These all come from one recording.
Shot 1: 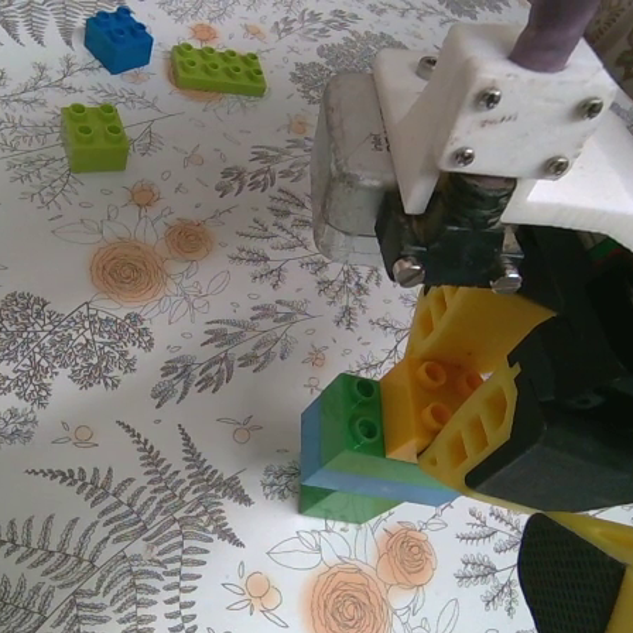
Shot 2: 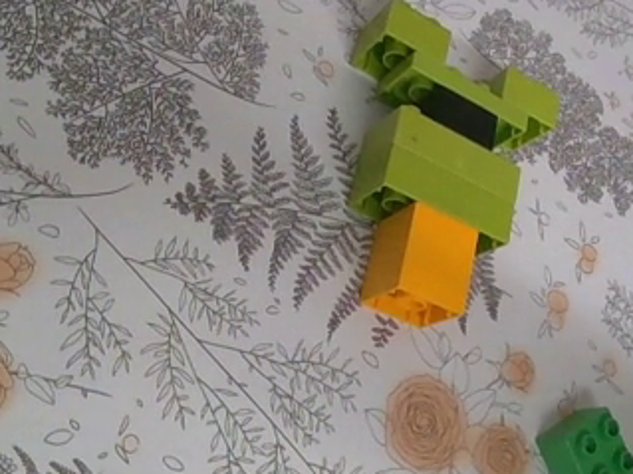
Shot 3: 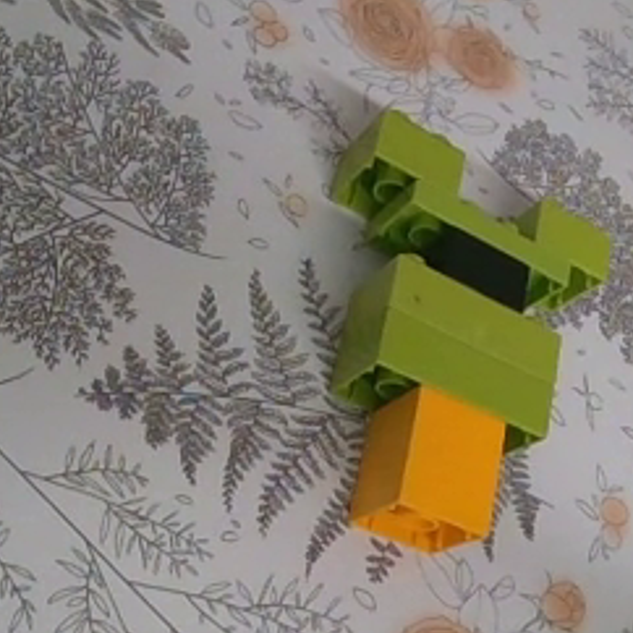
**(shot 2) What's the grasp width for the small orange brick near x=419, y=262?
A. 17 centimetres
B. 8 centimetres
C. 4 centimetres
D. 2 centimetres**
C

